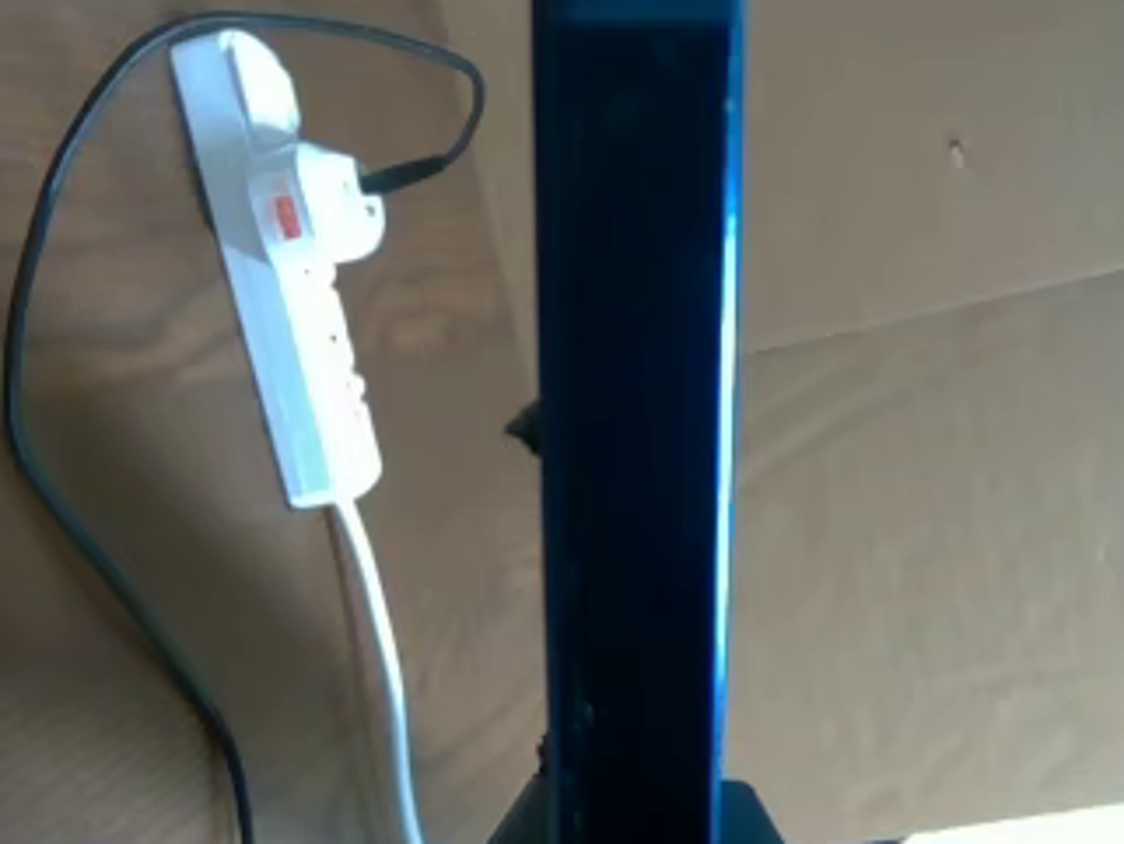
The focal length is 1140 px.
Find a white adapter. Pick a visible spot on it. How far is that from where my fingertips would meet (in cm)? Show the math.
Where the fingertips would meet: pixel (641, 839), depth ≈ 9.5 cm
White adapter: pixel (299, 222), depth ≈ 46.5 cm
Forward = object depth - fingertip depth = 46.5 - 9.5 = 37.0 cm
Right of the fingertips ≈ -14.4 cm
Down from the fingertips ≈ -12.2 cm
Distance = sqrt(forward^2 + right^2 + down^2) = sqrt(37.0^2 + (-14.4)^2 + (-12.2)^2) = 41.5 cm
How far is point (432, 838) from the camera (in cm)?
58.5
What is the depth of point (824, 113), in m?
0.882
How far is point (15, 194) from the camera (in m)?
0.366
